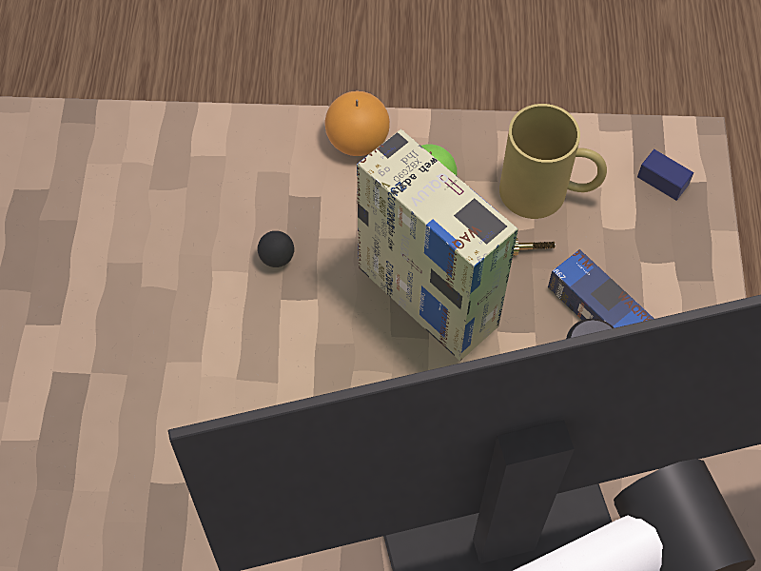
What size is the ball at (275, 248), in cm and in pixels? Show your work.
Actual span ~ 3.9 cm
Edges: (275, 230), (275, 266)
Apparent span = 266 - 230 = 36 px
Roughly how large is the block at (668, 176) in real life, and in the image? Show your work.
Actual span ~ 5.5 cm
Edges: (644, 162), (686, 187)
Apparent span = sqrt((686 - 644)**2 + (187 - 162)**2) = 49 px
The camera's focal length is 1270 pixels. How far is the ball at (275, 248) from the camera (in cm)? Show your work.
Distance = focal length * actual span / apparent span = 1270 * 3.9 / 36 = 137.6 cm
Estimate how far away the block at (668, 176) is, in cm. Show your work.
Distance = focal length * actual span / apparent span = 1270 * 5.5 / 49 = 142.6 cm
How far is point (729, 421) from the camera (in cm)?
110.7
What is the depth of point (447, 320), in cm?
127.9
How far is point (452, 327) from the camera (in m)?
1.28
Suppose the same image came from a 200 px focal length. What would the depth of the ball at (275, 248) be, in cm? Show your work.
Distance = focal length * actual span / apparent span = 200 * 3.9 / 36 = 21.7 cm
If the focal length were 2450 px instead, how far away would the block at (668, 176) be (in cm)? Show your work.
Distance = focal length * actual span / apparent span = 2450 * 5.5 / 49 = 275.0 cm
